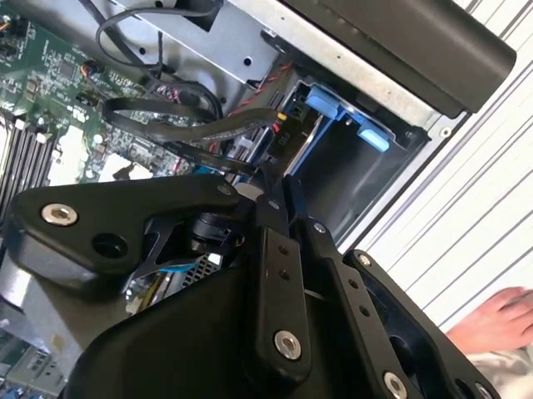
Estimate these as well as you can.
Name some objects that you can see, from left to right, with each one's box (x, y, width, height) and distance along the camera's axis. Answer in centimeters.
1. green motherboard: [0, 3, 192, 182], 29.6 cm
2. black cable: [78, 0, 145, 119], 28.7 cm

